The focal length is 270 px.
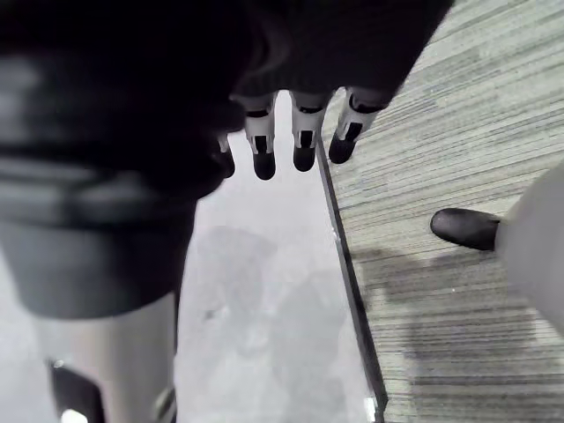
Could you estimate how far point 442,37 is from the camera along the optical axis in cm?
56.5

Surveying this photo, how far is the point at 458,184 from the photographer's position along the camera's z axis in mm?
529

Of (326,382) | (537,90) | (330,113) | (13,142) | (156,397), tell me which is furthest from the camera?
(330,113)

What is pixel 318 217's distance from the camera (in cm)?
49.4

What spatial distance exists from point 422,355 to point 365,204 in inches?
12.95

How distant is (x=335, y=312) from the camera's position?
44.6cm

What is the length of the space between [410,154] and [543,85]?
0.25 meters

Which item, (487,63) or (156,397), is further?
(487,63)

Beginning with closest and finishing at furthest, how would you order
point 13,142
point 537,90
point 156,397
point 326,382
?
1. point 13,142
2. point 156,397
3. point 326,382
4. point 537,90

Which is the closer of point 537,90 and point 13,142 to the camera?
point 13,142

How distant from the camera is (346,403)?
398 mm

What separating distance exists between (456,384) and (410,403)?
9.8cm

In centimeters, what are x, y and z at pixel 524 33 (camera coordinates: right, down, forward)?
(48.1, -36.2, 49.4)

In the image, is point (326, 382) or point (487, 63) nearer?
point (326, 382)

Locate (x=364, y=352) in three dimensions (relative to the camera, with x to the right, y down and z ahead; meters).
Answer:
(0.172, 0.250, 0.508)

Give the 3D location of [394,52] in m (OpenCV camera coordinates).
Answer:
(0.030, -0.042, 0.066)

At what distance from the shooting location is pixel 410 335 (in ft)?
1.79

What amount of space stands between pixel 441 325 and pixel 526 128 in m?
0.40

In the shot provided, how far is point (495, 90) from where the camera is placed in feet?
1.68

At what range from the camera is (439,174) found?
0.55 m

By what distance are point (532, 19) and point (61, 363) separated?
80.7 cm

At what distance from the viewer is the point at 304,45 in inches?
2.23

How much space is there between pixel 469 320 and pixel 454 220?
0.622ft
